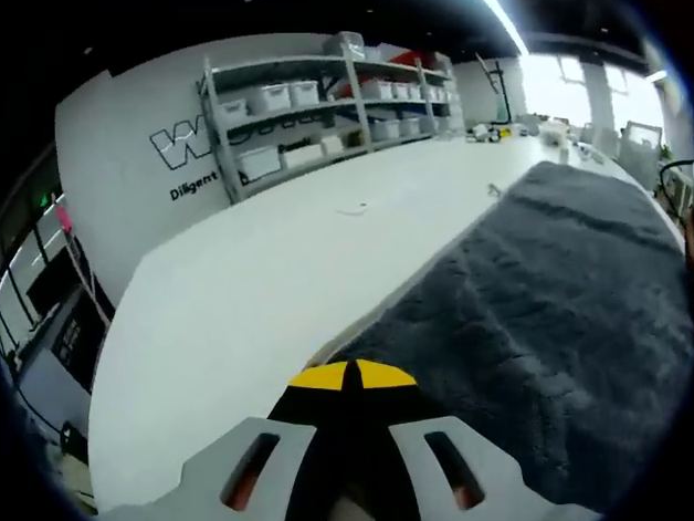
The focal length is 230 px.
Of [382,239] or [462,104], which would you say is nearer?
[382,239]

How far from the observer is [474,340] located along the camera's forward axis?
0.360ft

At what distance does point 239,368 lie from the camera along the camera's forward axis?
0.139m

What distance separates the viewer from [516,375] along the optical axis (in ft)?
0.270

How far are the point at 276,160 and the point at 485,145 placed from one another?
1897 mm

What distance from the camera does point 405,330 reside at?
13.5 centimetres

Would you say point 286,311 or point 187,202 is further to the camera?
point 187,202

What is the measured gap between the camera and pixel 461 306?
133 mm

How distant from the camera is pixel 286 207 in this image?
49.4cm

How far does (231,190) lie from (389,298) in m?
2.358

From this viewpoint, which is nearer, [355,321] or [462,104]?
[355,321]

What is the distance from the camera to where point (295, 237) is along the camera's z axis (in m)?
0.320

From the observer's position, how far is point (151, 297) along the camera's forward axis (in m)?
0.287

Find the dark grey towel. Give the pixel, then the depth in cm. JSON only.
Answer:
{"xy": [545, 315], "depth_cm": 10.4}

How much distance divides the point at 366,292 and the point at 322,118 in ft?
10.045

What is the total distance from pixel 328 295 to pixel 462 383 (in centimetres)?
12.3

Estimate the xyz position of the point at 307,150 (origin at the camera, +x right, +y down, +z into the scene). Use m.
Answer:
(-0.421, -1.163, 2.284)

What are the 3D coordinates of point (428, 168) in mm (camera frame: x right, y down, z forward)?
(199, -225, 521)
